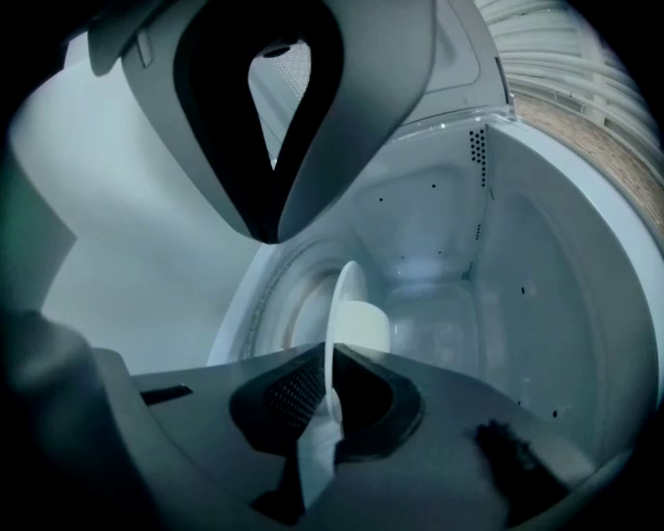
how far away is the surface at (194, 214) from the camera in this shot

100mm

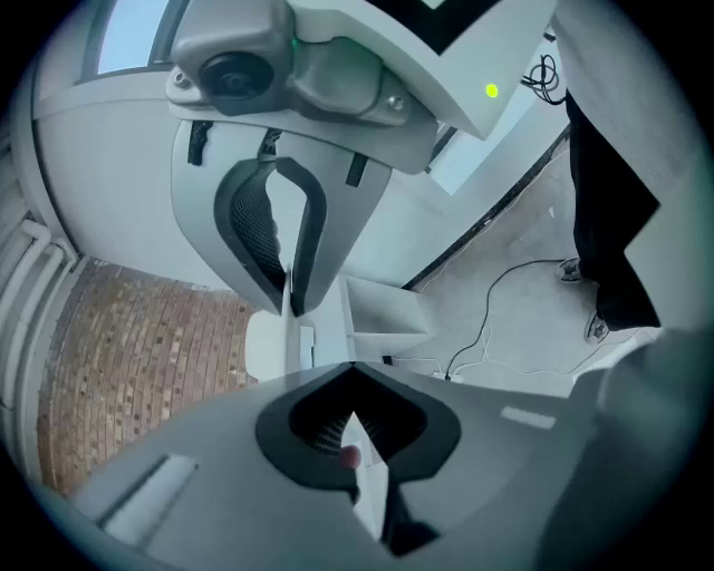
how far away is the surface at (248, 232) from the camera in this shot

95mm

